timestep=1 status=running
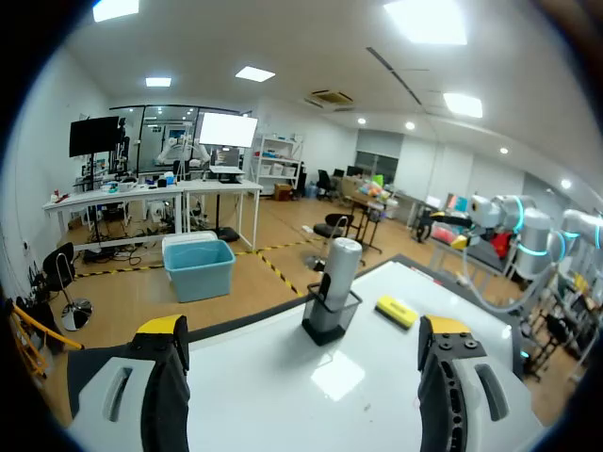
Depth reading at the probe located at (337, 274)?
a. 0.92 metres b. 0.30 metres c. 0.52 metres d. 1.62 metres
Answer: b.
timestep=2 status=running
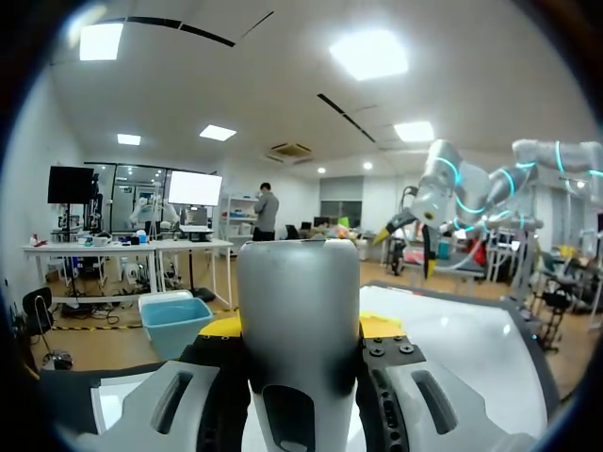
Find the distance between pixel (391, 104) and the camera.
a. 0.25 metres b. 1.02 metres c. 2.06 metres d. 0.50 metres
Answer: c.
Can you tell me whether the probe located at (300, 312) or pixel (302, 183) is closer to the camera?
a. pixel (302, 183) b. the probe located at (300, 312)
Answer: b.
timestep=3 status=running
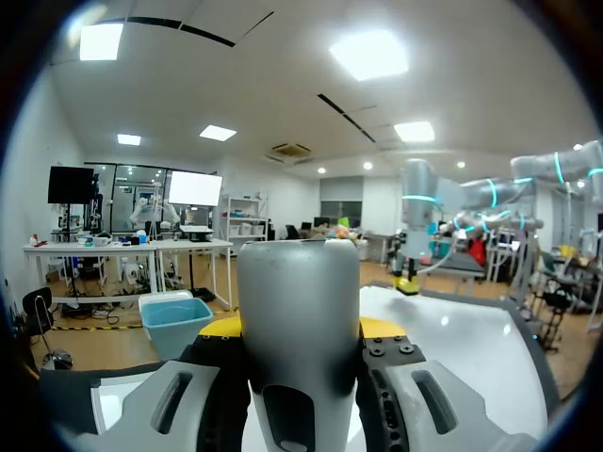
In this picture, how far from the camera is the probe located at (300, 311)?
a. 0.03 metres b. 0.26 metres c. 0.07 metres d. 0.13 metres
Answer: c.
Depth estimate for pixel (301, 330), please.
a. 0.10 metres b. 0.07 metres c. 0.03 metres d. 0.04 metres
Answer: b.
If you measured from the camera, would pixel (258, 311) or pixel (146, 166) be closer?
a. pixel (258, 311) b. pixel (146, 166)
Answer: a.
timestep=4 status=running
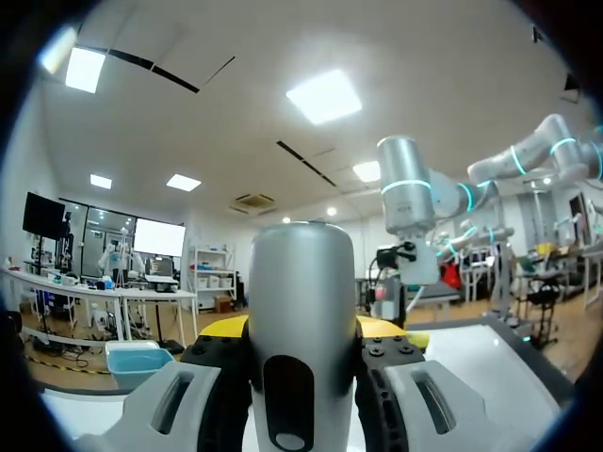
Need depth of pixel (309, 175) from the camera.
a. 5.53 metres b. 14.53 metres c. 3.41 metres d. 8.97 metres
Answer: c.
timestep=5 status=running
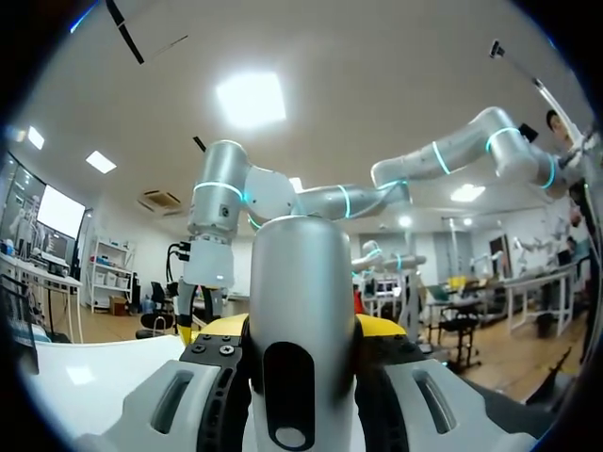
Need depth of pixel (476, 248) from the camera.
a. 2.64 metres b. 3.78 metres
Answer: b.
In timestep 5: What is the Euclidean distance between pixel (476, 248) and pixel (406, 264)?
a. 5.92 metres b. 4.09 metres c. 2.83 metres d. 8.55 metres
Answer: b.
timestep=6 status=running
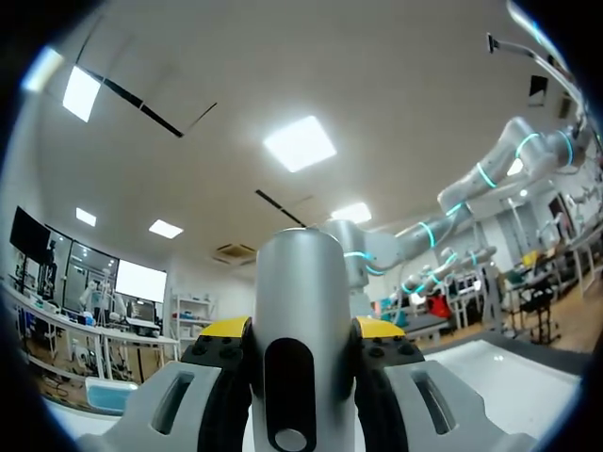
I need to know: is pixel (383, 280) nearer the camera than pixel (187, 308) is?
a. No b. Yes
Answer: a.
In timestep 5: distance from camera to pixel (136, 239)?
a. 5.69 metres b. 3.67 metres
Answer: b.
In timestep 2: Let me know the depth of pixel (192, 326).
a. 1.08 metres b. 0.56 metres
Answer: a.
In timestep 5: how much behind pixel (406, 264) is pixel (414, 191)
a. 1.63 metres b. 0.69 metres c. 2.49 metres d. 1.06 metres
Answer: a.
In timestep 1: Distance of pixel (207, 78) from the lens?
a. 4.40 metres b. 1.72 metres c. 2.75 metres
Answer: c.
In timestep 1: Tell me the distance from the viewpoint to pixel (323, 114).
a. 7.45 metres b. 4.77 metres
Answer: b.
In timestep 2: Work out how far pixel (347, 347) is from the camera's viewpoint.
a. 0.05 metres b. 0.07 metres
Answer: b.
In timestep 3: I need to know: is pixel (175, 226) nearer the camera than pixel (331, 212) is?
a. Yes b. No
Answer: a.
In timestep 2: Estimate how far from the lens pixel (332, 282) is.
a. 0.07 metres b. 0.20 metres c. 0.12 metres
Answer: a.
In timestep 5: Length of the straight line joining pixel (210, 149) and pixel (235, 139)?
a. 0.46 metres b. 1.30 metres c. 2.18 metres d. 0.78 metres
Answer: c.
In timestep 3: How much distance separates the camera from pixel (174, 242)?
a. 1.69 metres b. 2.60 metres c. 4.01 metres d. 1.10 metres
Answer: a.
